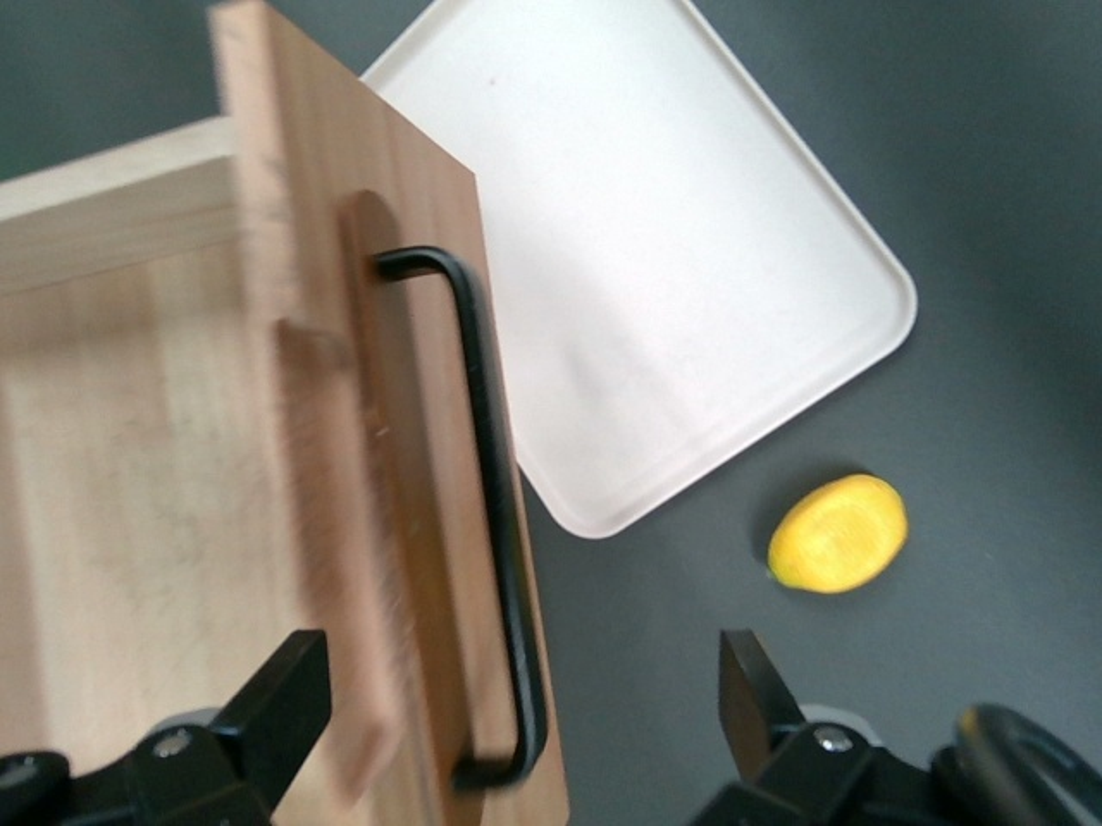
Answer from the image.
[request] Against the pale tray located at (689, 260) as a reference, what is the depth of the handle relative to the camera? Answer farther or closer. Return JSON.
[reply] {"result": "closer"}
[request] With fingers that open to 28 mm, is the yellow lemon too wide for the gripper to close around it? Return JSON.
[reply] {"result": true}
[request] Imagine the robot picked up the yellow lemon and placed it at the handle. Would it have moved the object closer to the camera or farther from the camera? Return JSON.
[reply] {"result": "closer"}
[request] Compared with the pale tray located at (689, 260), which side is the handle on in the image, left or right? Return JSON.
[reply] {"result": "left"}
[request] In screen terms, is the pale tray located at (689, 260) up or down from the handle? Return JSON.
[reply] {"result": "up"}
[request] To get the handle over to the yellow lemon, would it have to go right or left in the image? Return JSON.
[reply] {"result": "right"}
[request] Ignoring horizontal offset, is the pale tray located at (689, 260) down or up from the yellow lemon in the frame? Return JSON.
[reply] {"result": "up"}
